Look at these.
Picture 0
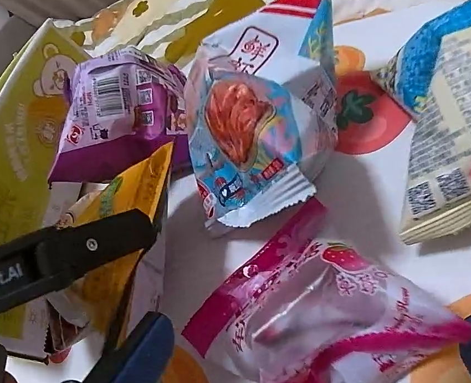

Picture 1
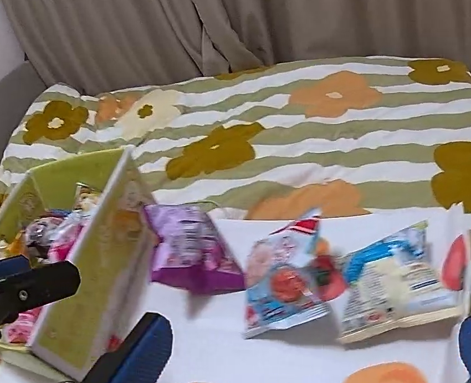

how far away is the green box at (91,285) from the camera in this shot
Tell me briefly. Roughly 37.6 centimetres.
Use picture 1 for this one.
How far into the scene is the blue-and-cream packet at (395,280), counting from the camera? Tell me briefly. It's 28.3 centimetres away.
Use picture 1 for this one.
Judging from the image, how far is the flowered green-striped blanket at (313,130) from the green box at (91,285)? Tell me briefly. The distance is about 74.0 centimetres.
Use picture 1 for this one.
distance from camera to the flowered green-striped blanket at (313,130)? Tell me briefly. I'd say 93.6 centimetres.
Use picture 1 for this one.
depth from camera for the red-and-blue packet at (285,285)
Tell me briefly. Its depth is about 30.9 centimetres.
